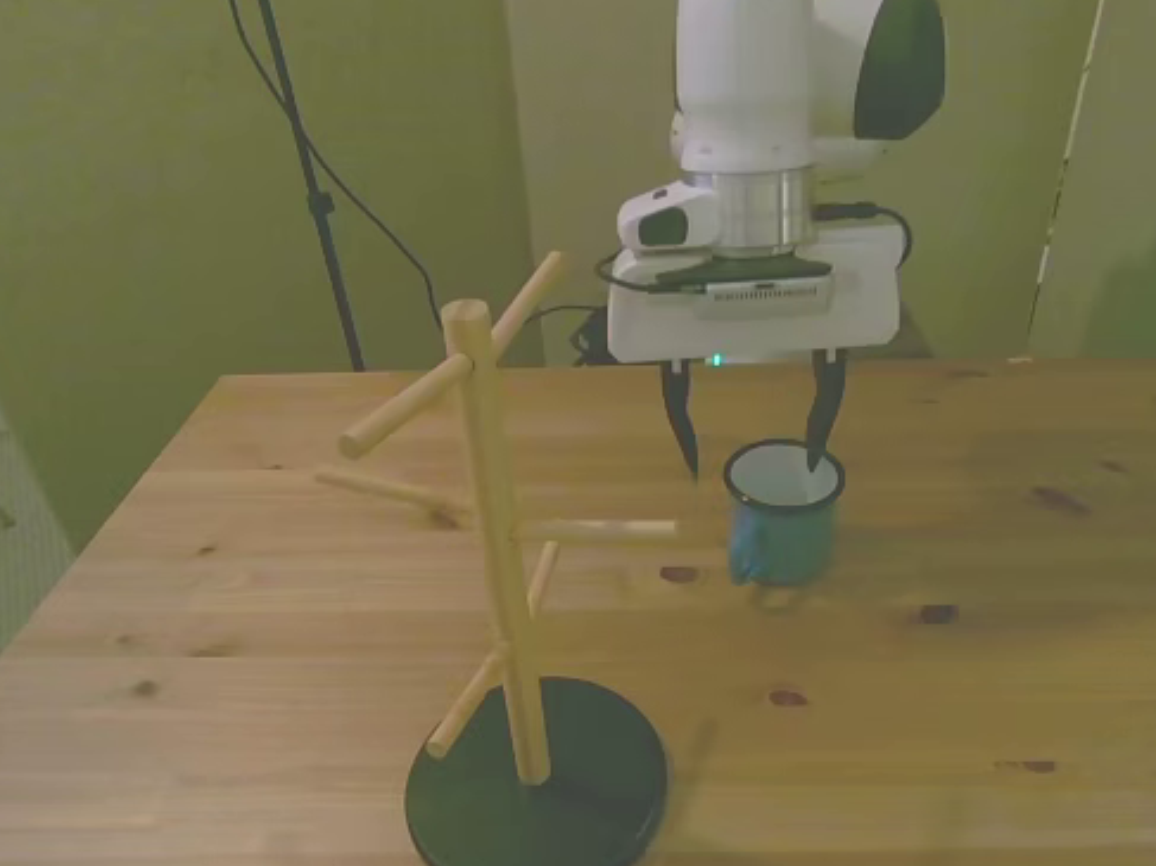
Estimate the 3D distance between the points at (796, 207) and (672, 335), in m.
0.117
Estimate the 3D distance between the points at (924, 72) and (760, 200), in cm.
14.6
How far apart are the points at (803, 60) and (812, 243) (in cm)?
11.3
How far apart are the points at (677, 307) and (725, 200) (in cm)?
8.1
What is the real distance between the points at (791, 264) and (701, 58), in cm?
14.2
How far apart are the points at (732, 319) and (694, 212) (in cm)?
8.1
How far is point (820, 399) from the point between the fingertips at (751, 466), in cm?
7.3
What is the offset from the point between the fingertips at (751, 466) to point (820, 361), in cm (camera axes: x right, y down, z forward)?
4.3, -7.4, -4.3
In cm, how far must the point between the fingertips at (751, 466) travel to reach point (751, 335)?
10.8
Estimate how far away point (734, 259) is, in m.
0.601
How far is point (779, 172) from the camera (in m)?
0.568
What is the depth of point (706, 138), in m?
0.572
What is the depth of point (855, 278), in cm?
62.1
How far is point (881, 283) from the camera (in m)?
0.620
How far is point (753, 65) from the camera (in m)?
0.542
